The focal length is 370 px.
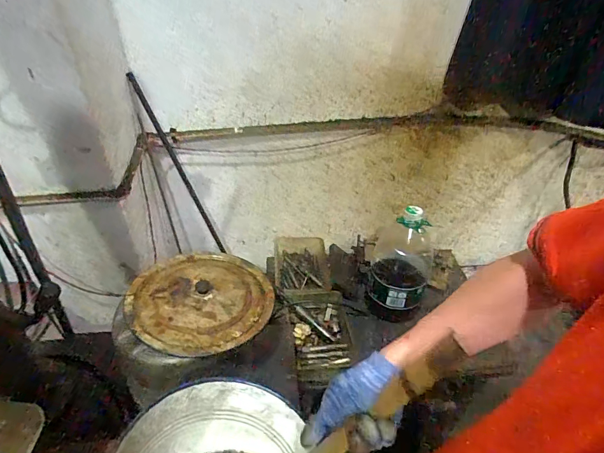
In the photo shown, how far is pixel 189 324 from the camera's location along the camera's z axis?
1.994 ft

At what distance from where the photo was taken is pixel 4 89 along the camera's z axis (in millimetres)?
751

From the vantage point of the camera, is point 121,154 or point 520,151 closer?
point 121,154

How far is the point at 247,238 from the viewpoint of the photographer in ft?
4.663

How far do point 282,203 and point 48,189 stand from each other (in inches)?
27.89

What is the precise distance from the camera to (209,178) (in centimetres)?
122.8

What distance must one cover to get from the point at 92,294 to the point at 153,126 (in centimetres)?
54.4

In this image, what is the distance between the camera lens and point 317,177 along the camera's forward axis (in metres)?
1.288

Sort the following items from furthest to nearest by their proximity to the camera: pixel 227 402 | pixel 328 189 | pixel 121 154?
1. pixel 328 189
2. pixel 121 154
3. pixel 227 402

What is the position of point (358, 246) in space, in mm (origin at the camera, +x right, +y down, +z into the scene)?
(196, 69, 1274)

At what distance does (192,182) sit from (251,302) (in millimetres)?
678

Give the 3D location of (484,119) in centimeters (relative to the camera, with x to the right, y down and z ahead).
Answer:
(60.7, -35.6, 122.9)

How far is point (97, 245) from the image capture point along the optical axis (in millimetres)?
1045

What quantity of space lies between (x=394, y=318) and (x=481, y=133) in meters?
0.700

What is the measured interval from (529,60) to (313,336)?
96.6 cm

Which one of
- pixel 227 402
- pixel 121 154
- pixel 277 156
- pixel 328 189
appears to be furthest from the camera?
pixel 328 189

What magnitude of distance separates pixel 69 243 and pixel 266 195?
61.9cm

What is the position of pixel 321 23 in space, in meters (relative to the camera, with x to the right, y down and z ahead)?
(0.047, -0.495, 0.897)

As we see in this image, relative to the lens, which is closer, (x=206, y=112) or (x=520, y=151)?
(x=206, y=112)

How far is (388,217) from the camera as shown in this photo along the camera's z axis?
144.6 cm

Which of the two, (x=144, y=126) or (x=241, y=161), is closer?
(x=144, y=126)

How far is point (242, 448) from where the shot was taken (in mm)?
531

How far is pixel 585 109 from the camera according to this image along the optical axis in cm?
118.9
